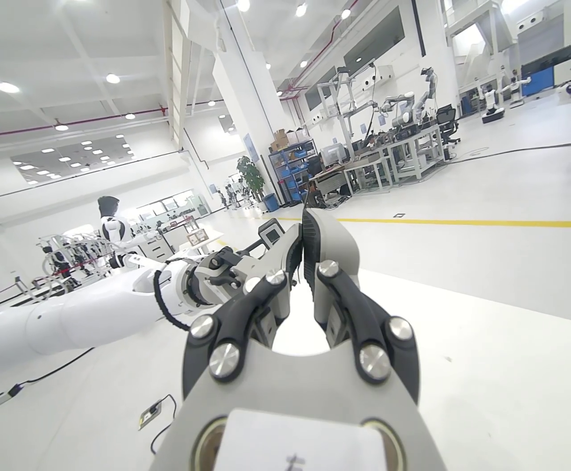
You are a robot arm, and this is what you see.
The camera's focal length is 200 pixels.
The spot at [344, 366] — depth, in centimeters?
About 6 centimeters.

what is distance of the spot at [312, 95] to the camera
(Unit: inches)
About 265 inches.

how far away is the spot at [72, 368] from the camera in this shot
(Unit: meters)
About 2.10 meters.

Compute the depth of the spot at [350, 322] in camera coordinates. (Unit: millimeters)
About 72 millimeters.

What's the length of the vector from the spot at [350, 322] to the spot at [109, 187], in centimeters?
About 789 centimeters.

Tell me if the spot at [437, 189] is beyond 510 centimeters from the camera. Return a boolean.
False

